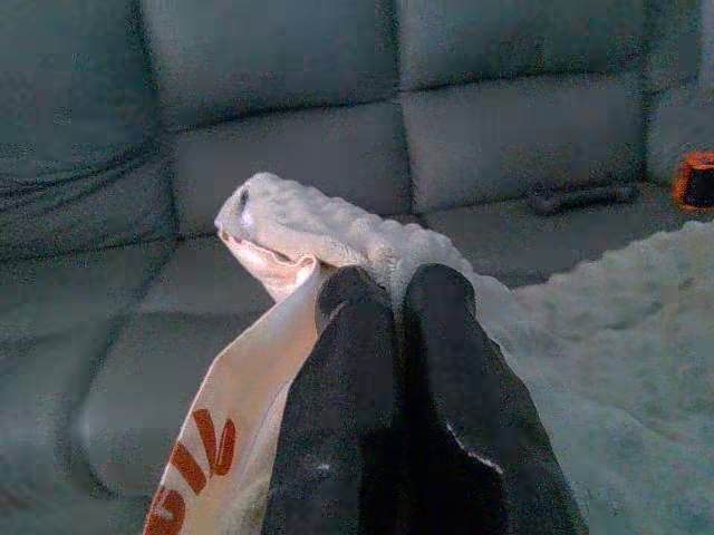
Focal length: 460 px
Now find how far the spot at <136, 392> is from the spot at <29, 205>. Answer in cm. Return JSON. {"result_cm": 54.9}
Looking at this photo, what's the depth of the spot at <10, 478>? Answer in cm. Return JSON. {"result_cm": 56.6}
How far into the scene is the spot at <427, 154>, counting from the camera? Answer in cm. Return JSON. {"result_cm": 94.2}
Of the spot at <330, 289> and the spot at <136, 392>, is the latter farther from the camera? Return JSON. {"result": true}
